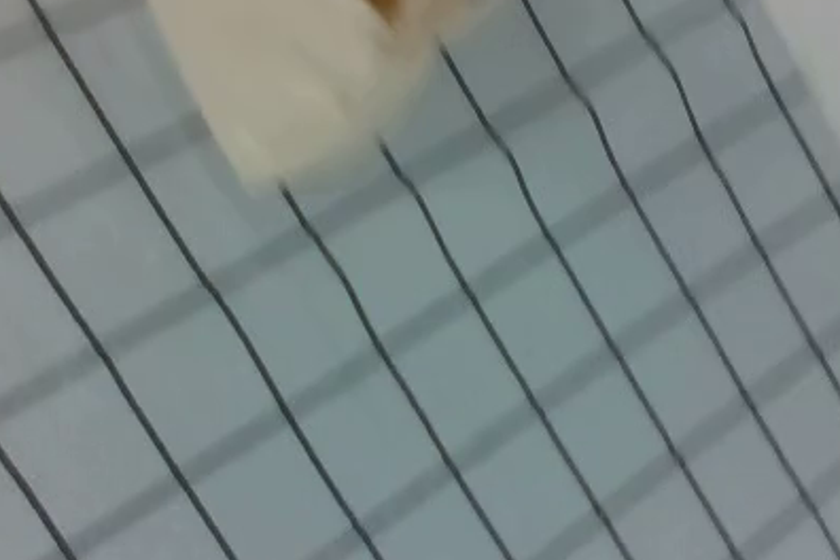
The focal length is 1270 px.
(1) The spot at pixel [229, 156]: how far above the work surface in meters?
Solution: Its height is 0.017 m.
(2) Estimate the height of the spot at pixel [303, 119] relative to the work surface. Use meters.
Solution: It's 0.055 m up.
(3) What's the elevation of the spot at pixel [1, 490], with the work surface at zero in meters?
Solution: Its height is 0.000 m.
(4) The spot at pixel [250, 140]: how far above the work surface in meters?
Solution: It's 0.031 m up.
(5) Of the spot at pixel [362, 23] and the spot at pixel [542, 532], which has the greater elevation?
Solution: The spot at pixel [362, 23] is higher.
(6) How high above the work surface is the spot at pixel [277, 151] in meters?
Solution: It's 0.036 m up.
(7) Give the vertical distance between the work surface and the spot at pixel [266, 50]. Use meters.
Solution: Its height is 0.063 m.
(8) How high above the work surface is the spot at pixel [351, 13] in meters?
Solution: Its height is 0.096 m.
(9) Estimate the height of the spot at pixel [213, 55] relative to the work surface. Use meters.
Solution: It's 0.042 m up.
